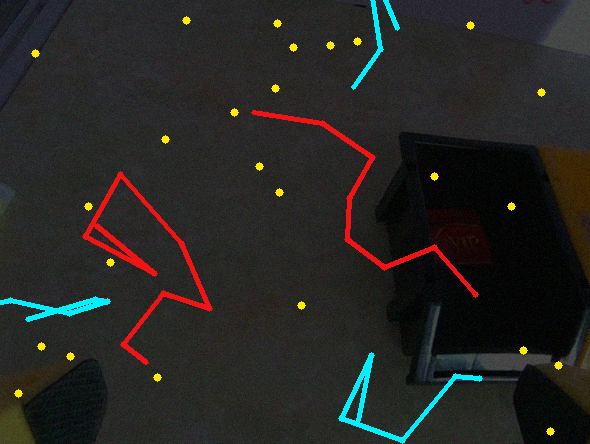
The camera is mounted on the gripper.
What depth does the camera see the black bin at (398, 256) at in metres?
Depth: 0.339 m.
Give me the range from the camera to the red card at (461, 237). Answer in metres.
That's 0.377 m.
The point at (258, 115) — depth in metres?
Depth: 0.427 m.
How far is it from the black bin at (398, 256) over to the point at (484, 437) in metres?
0.143 m
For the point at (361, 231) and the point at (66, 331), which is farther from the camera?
The point at (361, 231) sits farther back.
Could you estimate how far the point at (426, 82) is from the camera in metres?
Roughly 0.491 m from the viewpoint.
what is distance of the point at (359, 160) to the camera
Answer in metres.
Looks like 0.415 m.
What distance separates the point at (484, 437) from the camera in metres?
Somewhere near 0.300 m.
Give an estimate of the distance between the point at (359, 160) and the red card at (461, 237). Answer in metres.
It comes to 0.118 m.
